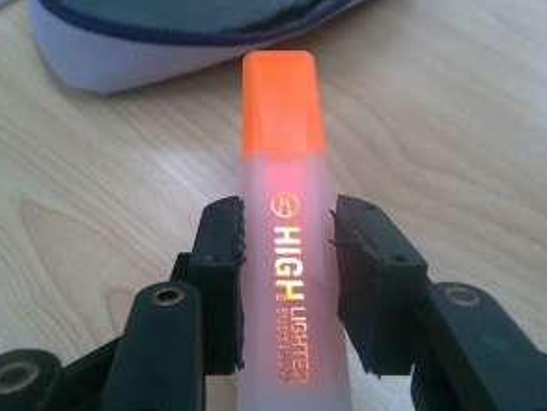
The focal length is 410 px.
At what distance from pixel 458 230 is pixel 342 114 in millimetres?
68

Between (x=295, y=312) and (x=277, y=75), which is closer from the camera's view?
(x=295, y=312)

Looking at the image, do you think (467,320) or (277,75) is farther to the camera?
(277,75)

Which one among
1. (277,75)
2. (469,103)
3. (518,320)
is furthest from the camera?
(469,103)

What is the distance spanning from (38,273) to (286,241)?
0.349 ft

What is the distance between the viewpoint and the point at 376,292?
7.2 centimetres

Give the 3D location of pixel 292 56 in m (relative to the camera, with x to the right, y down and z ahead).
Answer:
(0.005, -0.040, 0.111)

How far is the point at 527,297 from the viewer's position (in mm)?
141

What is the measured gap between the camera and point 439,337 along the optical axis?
63mm

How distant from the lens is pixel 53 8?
15.8 cm

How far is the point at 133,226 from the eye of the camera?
153 millimetres

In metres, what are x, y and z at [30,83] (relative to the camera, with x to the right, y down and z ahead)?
(-0.119, -0.060, 0.192)

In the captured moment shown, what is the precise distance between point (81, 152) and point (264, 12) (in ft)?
0.360

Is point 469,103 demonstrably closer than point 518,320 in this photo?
No

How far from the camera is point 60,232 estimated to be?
0.151 m

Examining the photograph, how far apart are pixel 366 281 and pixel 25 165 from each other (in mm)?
157

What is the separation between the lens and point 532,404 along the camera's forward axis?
4.8cm

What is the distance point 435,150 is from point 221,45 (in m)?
0.098

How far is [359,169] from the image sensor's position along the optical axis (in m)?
0.167

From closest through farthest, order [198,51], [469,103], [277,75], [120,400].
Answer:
[120,400], [277,75], [198,51], [469,103]

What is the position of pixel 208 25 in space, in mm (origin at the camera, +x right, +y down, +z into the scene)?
(-32, -88, 197)

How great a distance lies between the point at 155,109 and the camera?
0.183 m

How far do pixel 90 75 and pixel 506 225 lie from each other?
0.586 ft
